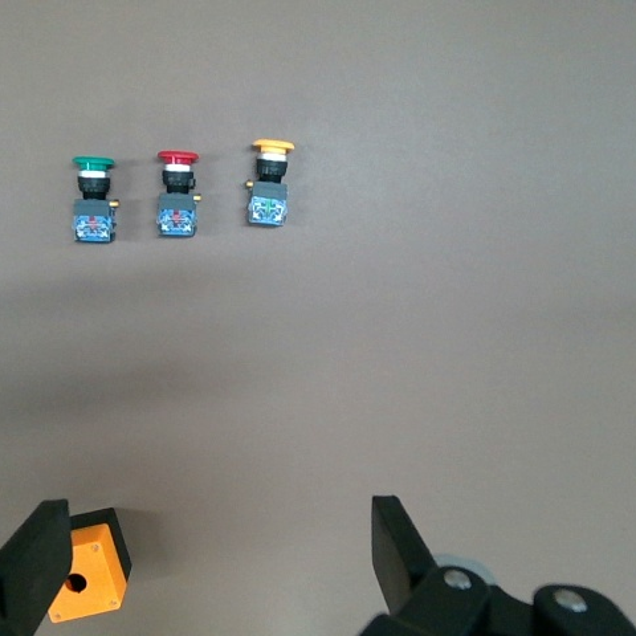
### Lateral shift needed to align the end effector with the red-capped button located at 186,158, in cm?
left 4.9

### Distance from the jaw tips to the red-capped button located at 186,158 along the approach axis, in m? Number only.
0.325

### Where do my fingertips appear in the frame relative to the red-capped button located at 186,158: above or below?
below

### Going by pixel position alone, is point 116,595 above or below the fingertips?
below

